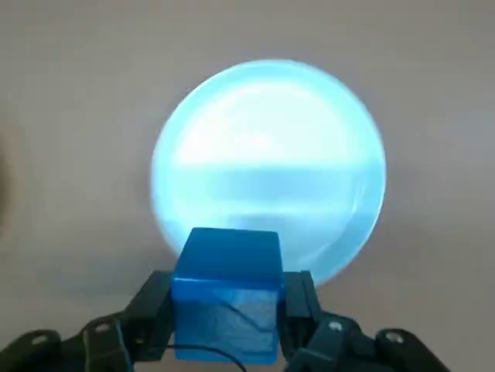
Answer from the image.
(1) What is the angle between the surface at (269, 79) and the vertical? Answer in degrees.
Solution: 66°
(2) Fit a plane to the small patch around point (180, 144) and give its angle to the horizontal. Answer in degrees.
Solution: 28°
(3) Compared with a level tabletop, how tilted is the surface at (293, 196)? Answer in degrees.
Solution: 2°
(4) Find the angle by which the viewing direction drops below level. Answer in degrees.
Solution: 85°
